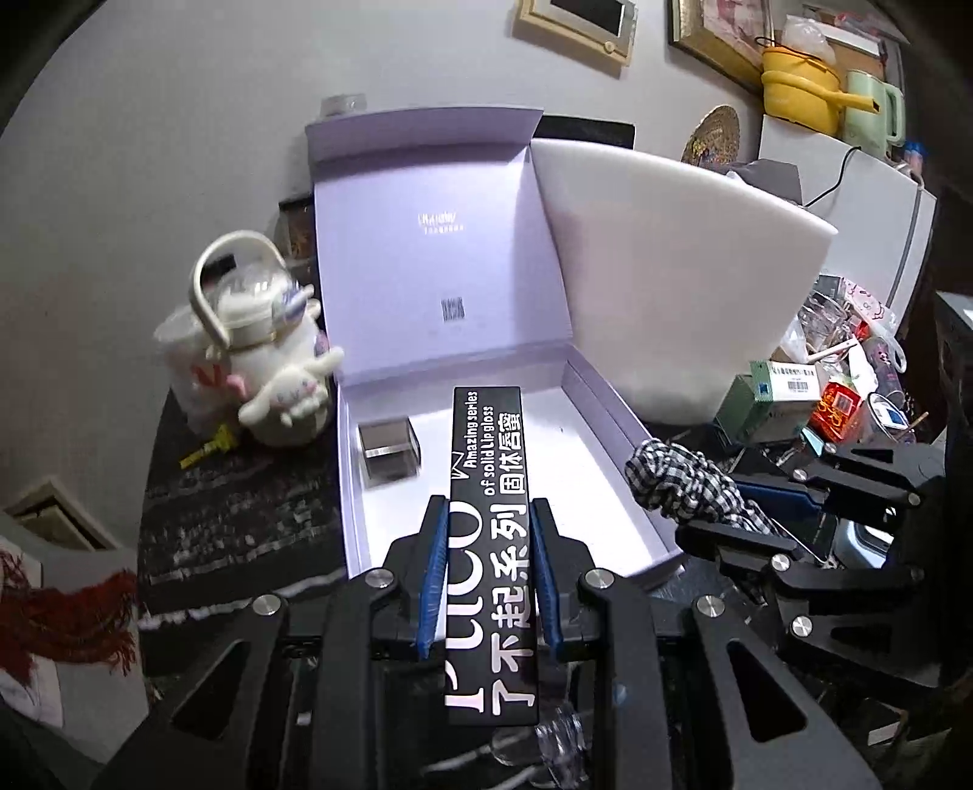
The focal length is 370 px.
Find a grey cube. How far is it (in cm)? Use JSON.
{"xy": [390, 447], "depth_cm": 28.1}
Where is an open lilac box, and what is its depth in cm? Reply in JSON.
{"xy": [613, 414], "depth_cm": 30.4}
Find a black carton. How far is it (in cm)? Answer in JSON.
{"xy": [489, 487], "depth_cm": 11.7}
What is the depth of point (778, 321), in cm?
25.9
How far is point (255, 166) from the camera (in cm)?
33.5
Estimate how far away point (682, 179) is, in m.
0.210
